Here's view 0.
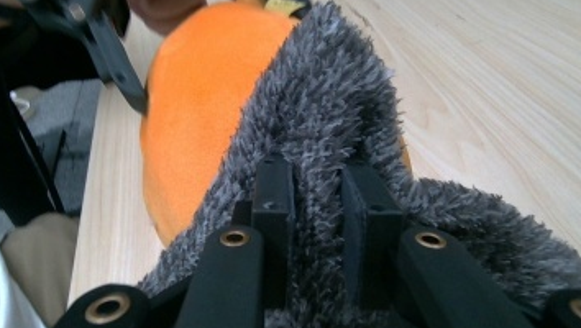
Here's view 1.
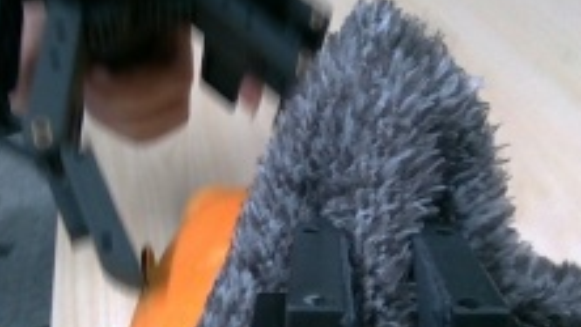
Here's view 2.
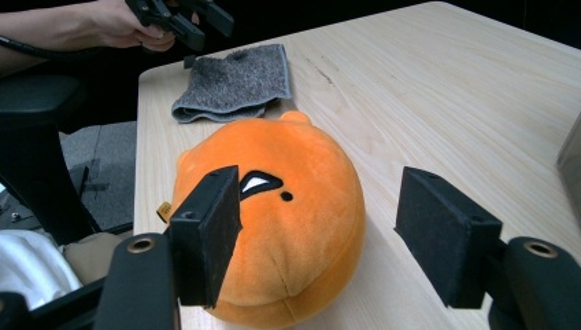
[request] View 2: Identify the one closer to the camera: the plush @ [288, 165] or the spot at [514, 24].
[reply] Going with the plush @ [288, 165].
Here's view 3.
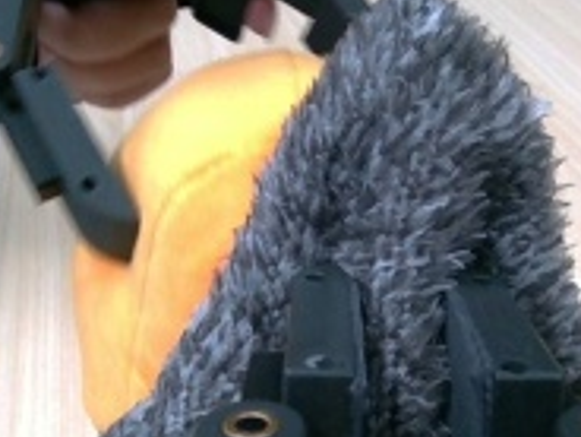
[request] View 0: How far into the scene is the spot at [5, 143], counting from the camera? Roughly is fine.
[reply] 16 inches or so.
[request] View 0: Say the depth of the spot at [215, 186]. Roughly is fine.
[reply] 4 inches.
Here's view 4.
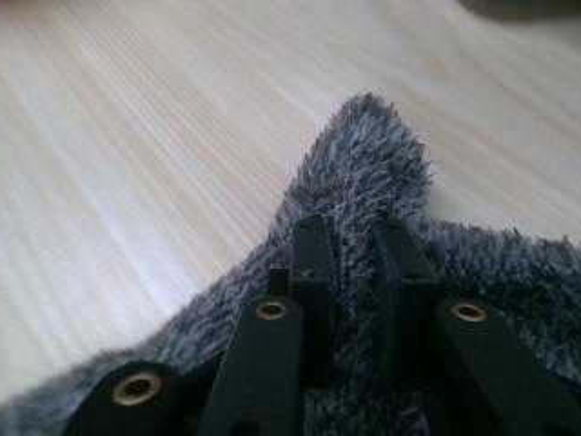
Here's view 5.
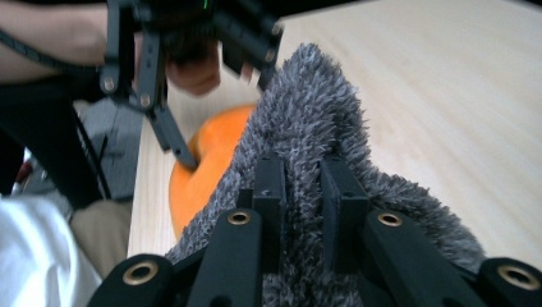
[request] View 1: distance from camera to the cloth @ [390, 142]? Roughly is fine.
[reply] Estimated at 4 inches.
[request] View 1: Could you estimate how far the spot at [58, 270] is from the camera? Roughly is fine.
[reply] Estimated at 12 inches.
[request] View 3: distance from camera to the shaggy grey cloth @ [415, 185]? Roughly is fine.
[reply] Roughly 4 inches.
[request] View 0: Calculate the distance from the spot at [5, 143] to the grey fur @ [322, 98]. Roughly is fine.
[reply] 18 inches or so.
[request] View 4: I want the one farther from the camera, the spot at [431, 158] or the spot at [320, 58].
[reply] The spot at [320, 58] lies farther out.
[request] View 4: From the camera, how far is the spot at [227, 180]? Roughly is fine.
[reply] It's roughly 5 inches from the lens.
